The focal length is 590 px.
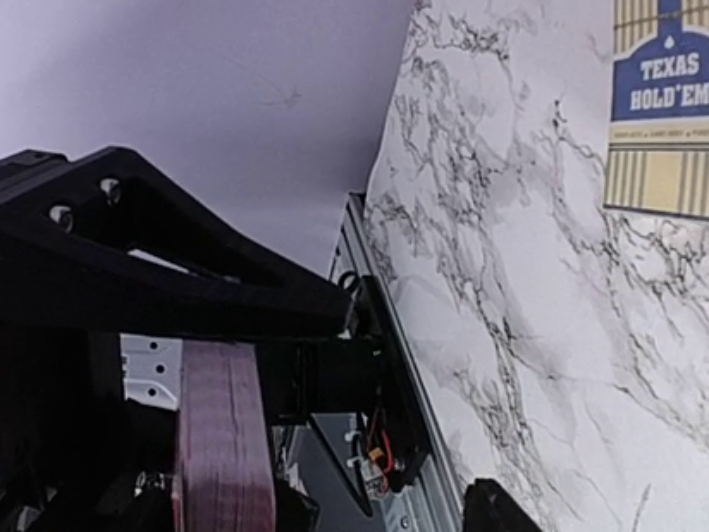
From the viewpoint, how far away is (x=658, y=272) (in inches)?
8.23

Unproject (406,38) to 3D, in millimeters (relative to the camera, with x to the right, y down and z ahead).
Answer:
(47, -195, 486)

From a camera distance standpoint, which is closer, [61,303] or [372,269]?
[61,303]

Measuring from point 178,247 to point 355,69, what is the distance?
1.492 feet

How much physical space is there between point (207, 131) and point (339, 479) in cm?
38.7

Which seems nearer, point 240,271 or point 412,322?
point 240,271

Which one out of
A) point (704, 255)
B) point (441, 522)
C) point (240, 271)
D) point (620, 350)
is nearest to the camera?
point (240, 271)

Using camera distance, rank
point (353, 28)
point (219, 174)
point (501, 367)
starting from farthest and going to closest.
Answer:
1. point (219, 174)
2. point (353, 28)
3. point (501, 367)

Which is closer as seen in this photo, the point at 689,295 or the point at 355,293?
the point at 689,295

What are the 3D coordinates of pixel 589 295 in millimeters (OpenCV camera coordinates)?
(104, 14, 250)

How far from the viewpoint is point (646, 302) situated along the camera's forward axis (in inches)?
8.45

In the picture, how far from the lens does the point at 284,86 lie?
551 millimetres

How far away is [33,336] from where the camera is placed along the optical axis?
12.8 centimetres

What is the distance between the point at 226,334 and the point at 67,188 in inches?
1.92

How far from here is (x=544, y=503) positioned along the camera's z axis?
267mm

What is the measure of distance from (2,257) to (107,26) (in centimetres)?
46.3

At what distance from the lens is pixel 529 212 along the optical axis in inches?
11.94

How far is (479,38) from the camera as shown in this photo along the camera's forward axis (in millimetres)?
358

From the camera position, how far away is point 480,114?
1.171 feet

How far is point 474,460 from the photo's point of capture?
1.119 feet

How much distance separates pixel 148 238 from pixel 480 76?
275 mm

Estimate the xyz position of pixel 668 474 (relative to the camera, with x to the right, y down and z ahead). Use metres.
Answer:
(0.118, 0.079, 0.193)

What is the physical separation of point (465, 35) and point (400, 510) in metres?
0.354
